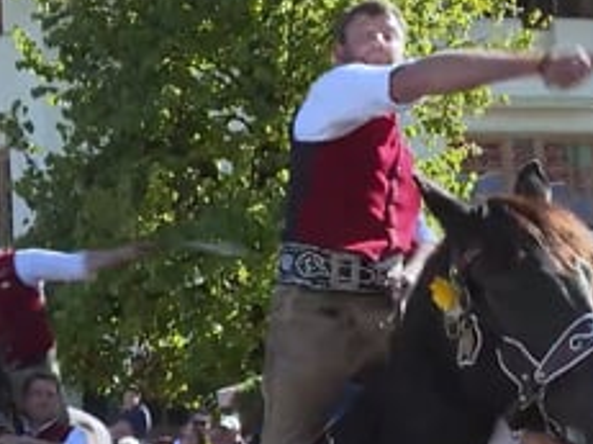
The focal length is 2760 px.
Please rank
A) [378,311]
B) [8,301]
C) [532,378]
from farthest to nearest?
1. [8,301]
2. [378,311]
3. [532,378]

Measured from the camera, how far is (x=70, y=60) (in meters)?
29.7

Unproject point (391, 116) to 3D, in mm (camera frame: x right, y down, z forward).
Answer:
(286, -317, 8352)

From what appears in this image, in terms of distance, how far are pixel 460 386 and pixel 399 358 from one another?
0.97 feet

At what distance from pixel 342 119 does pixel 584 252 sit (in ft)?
3.73

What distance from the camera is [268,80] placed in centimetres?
2866

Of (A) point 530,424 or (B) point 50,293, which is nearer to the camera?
(A) point 530,424

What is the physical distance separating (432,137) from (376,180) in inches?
874

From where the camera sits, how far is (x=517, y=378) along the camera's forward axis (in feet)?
23.4

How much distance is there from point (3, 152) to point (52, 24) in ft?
38.1

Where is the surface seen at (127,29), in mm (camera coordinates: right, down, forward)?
(-1777, -2022, 28912)

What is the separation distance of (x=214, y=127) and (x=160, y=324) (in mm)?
2169

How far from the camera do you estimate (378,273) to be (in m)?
8.46

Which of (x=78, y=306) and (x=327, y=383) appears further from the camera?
(x=78, y=306)

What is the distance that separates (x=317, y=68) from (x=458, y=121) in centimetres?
189

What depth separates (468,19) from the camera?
30.1m

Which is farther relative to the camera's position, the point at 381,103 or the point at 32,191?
the point at 32,191

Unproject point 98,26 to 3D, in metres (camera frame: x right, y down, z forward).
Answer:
(-2.09, -2.07, 29.13)

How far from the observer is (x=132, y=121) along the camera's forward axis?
28.8 meters

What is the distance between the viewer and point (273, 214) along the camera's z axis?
27924 mm

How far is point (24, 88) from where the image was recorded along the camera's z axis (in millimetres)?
40413

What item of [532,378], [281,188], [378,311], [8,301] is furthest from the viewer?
[281,188]

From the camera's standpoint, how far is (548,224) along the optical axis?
288 inches
